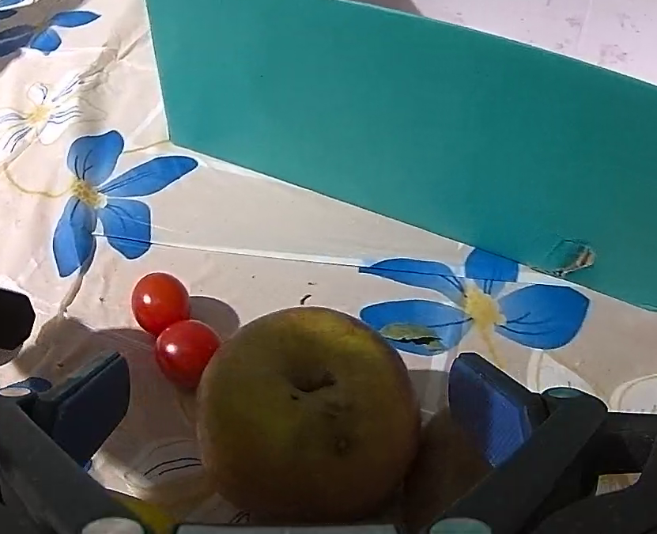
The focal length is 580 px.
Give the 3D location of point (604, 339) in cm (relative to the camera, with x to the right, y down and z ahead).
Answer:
(12.5, 3.4, 24.5)

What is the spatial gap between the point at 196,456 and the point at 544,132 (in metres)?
0.182

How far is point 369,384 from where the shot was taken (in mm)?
169

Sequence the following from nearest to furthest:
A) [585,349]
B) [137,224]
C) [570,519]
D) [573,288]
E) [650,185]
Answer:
[570,519], [650,185], [585,349], [573,288], [137,224]

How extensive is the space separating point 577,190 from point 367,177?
10.0cm

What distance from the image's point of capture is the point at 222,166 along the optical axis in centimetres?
31.8

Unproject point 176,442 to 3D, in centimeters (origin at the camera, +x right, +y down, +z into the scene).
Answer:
(-5.6, 6.7, 21.2)

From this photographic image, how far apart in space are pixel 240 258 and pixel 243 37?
0.336ft

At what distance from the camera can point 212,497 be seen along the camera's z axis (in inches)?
7.80

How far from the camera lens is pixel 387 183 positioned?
27.8cm

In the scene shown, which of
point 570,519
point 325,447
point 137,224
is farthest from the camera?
point 137,224

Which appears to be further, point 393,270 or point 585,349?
point 393,270

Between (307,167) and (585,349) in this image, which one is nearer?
(585,349)

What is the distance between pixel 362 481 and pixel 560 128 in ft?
0.488

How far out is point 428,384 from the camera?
232mm

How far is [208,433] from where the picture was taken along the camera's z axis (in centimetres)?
16.5

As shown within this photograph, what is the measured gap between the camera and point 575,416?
86 millimetres

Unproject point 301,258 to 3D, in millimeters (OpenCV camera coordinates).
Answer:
(-12, -4, 275)

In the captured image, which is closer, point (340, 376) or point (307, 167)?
point (340, 376)

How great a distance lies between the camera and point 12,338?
5.71 inches

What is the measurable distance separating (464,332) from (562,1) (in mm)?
262

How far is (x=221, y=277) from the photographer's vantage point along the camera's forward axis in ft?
0.875

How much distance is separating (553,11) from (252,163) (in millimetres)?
243
